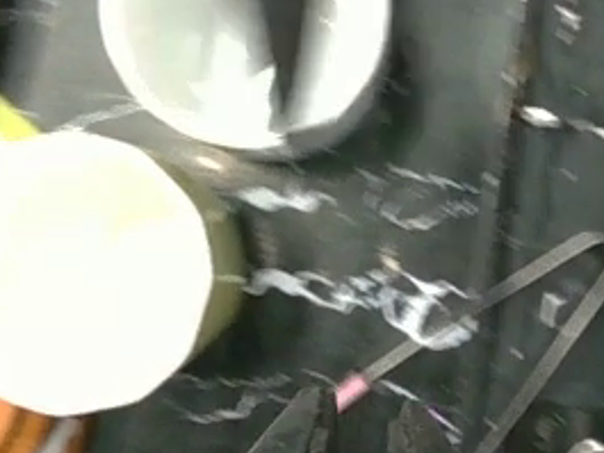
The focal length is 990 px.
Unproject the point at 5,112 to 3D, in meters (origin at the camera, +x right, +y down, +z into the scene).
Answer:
(-0.098, -0.037, 0.340)

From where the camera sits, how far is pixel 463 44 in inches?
15.44

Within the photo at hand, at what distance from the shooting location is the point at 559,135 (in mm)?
390

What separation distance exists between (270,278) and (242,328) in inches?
0.91

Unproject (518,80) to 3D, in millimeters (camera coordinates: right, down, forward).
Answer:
(86, -58, 390)

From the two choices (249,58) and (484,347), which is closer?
(249,58)

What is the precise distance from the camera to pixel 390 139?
1.294 feet

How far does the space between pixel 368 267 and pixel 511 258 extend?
5.8cm

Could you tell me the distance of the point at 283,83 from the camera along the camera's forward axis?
0.163 metres

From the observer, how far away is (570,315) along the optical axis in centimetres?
38.8

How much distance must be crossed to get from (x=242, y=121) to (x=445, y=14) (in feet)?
0.398

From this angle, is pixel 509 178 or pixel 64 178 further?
pixel 509 178

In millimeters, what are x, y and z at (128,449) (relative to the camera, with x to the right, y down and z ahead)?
(-70, 91, 403)

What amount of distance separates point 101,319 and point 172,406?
0.121 m

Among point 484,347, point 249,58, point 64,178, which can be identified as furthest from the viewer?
point 484,347

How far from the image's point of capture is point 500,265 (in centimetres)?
39.1

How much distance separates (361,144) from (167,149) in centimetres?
7.8

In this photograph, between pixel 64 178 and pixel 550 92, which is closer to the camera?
pixel 64 178

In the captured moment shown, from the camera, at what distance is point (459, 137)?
39.2 cm

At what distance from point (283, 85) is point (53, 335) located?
155mm

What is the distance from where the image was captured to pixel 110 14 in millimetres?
312

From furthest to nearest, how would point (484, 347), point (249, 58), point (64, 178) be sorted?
point (484, 347) > point (249, 58) > point (64, 178)

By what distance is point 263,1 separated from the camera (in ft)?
0.484
